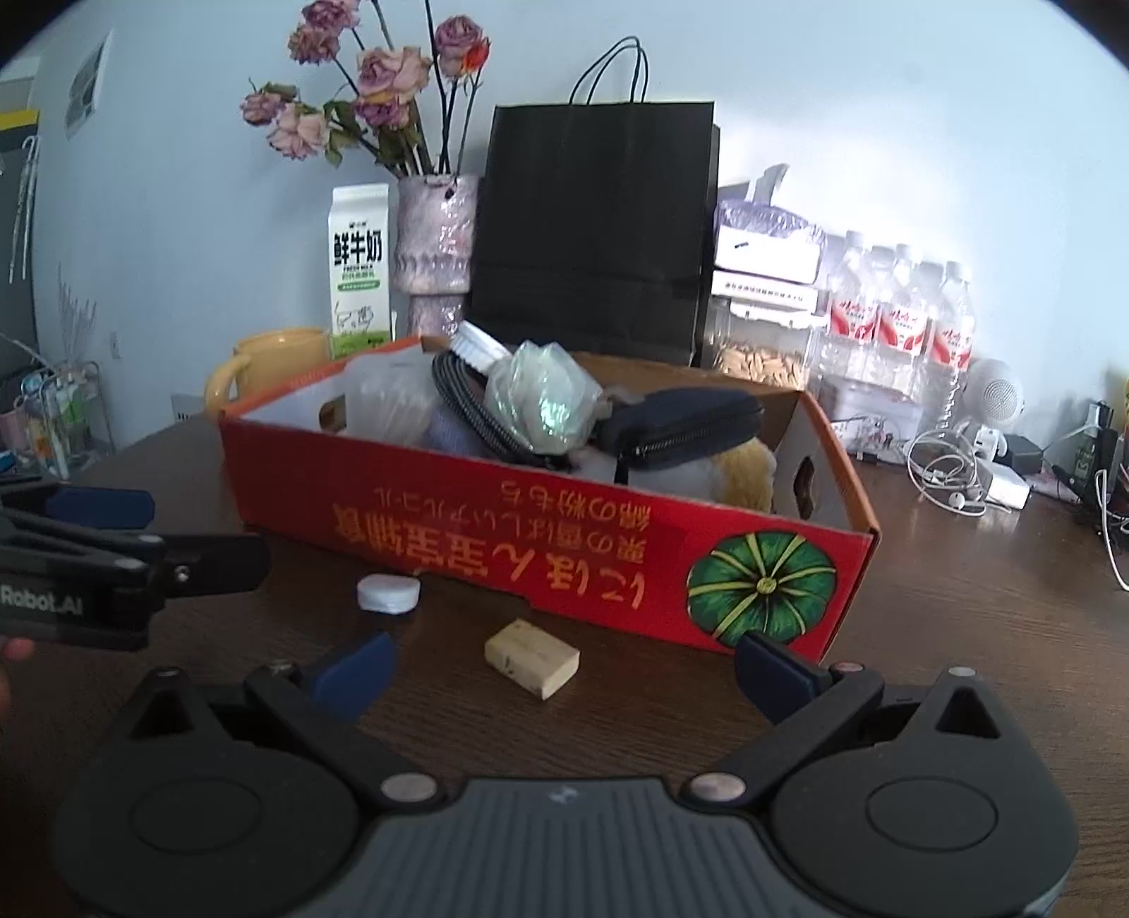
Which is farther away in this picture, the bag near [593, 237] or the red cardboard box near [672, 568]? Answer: the bag
